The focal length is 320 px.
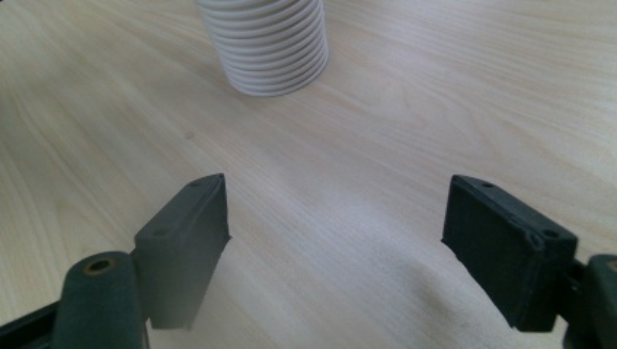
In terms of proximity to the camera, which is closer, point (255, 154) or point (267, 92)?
point (255, 154)

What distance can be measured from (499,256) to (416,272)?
0.057 m

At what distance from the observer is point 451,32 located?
0.209 meters

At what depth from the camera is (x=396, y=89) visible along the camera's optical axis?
0.616ft

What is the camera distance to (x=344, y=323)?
122mm

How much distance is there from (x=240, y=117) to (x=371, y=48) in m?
0.099

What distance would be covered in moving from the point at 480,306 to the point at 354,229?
5.6 centimetres

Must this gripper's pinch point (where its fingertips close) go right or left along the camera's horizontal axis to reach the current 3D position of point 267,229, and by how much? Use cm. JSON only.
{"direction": "left", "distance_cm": 2.8}

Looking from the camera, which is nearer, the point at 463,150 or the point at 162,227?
the point at 162,227

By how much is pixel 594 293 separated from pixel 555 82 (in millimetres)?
159

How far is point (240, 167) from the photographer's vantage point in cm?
17.4

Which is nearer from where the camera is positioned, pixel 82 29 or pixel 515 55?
pixel 515 55

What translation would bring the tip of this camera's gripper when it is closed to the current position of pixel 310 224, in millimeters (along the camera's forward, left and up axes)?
(35, 8, -17)

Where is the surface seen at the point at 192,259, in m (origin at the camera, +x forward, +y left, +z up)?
(0.072, 0.026, -0.020)

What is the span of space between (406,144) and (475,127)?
3.7cm

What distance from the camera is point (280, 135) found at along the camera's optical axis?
0.182 meters

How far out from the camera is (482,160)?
0.498 feet

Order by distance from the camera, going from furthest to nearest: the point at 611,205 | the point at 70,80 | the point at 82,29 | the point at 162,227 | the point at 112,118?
1. the point at 82,29
2. the point at 70,80
3. the point at 112,118
4. the point at 611,205
5. the point at 162,227

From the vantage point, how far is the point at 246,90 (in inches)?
8.09

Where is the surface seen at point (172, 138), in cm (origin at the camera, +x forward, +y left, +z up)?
(19.6, 8.4, 2.2)

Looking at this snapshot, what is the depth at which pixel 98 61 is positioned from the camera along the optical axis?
26.5 centimetres

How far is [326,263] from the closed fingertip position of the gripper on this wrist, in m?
0.040

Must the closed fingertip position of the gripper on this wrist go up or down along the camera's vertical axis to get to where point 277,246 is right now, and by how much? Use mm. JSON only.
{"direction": "down", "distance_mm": 26}

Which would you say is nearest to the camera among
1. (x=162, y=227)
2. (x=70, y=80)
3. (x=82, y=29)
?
(x=162, y=227)

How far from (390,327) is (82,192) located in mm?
182

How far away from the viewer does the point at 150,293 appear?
6.7 centimetres

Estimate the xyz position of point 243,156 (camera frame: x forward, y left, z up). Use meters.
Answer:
(0.178, 0.036, 0.010)
